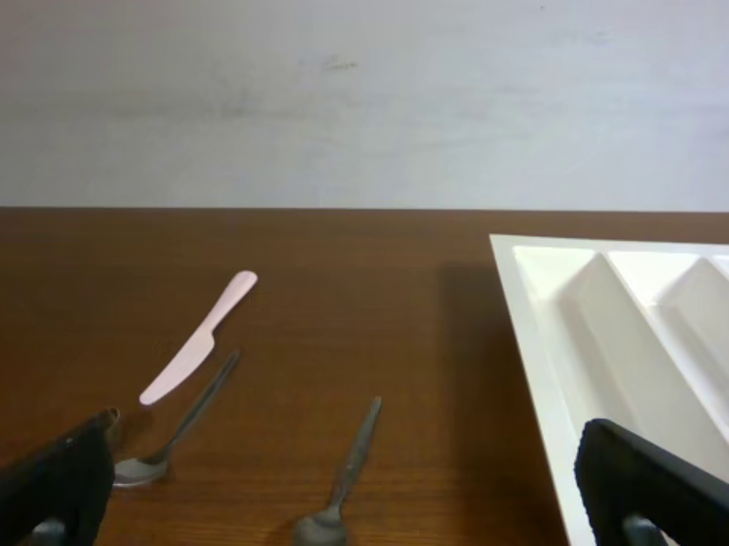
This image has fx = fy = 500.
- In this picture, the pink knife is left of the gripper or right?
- Left.
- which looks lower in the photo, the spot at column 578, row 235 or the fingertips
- The fingertips.
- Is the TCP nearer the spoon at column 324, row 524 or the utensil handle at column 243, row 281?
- The spoon.
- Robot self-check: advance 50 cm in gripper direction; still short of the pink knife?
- No.
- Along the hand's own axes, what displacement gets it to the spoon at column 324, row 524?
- 1.2 cm to the left, 15.8 cm down, 10.2 cm forward.
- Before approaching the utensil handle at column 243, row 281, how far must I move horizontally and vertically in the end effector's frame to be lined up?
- 9.7 cm to the left, 13.5 cm down.
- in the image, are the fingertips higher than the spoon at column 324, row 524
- Yes.
